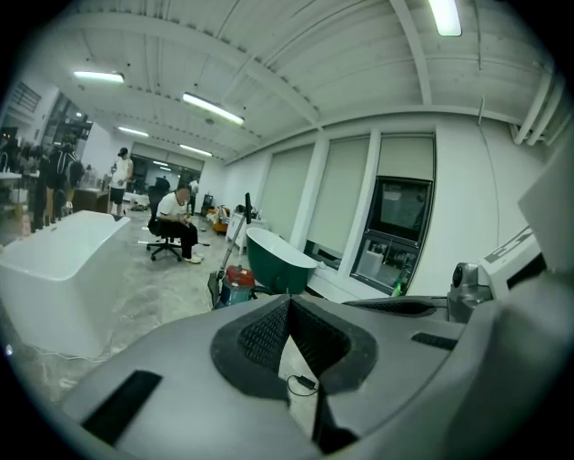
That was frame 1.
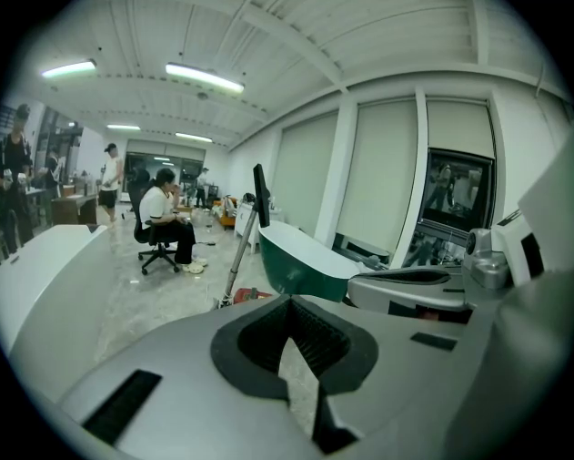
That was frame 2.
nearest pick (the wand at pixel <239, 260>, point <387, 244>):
wand at pixel <239, 260>
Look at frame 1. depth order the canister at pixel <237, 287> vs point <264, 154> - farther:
point <264, 154>
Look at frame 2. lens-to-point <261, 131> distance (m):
3.15
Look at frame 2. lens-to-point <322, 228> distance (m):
1.76
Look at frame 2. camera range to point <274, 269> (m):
1.43
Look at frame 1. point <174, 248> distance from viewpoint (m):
1.88
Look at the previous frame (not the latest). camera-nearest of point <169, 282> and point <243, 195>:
point <169, 282>
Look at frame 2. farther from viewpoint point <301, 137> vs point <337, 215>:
point <301, 137>
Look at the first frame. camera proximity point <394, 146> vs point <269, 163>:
point <394, 146>
